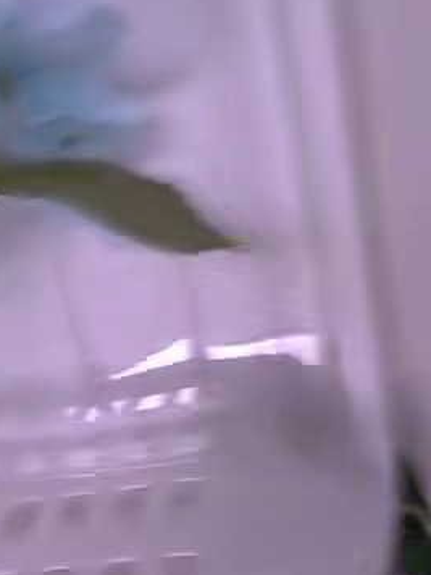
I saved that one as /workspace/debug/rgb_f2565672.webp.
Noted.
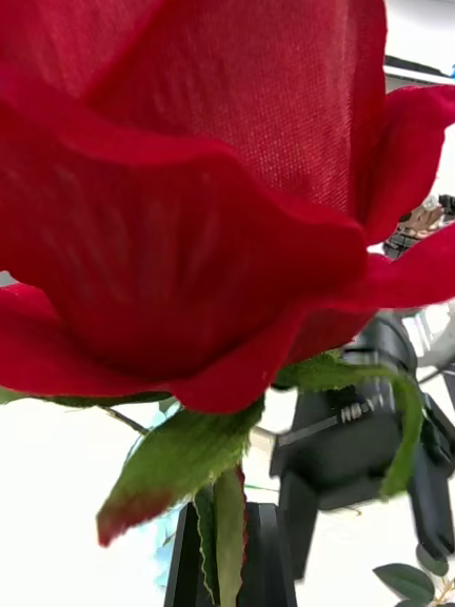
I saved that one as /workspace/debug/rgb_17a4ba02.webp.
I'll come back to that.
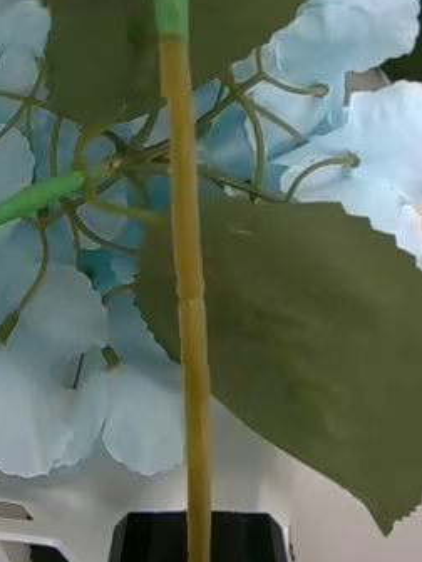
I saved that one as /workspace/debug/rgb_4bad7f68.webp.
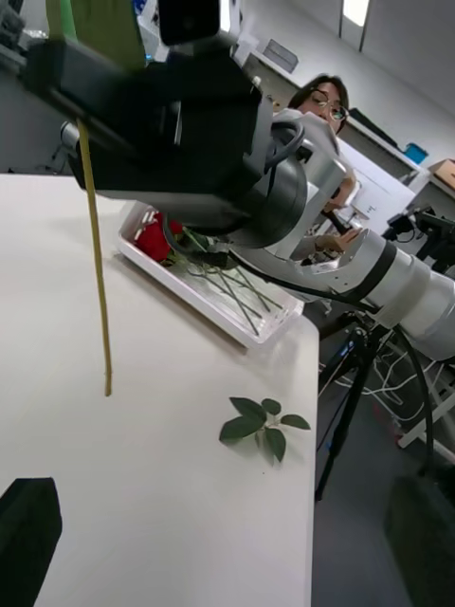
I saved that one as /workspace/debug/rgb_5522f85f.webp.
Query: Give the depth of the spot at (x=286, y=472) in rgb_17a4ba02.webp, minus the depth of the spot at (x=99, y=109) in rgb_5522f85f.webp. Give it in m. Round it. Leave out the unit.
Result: 0.11
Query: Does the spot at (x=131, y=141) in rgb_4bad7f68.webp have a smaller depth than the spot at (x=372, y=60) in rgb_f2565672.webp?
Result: Yes.
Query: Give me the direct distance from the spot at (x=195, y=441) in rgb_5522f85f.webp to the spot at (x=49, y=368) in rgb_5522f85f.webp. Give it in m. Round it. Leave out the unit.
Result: 0.18
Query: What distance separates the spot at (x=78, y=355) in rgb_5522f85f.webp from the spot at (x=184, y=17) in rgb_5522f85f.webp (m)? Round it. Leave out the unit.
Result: 0.35
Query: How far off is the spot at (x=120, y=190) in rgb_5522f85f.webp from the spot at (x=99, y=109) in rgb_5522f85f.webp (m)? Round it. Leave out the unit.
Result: 0.05
